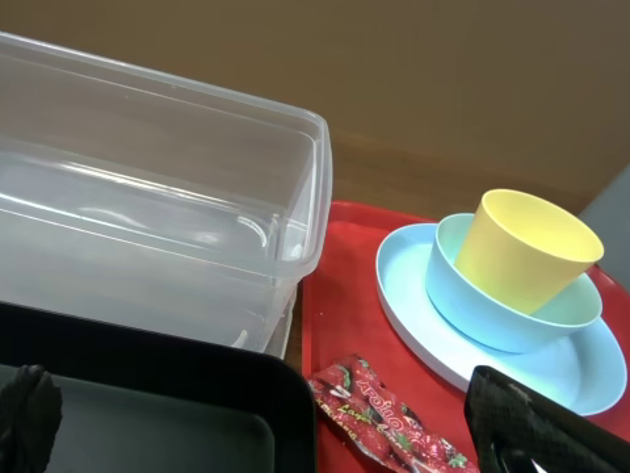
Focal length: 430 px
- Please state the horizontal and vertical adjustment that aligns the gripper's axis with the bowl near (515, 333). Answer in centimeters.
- To center the bowl near (515, 333) on the tool axis, the gripper moves 16.9 cm right and 11.0 cm down.
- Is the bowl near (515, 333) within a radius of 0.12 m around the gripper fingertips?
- no
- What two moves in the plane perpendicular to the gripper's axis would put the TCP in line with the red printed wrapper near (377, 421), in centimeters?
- The in-plane displacement from the gripper axis to the red printed wrapper near (377, 421) amounts to 6.5 cm right and 12.6 cm down.
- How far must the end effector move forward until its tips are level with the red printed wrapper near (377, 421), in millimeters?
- About 99 mm.
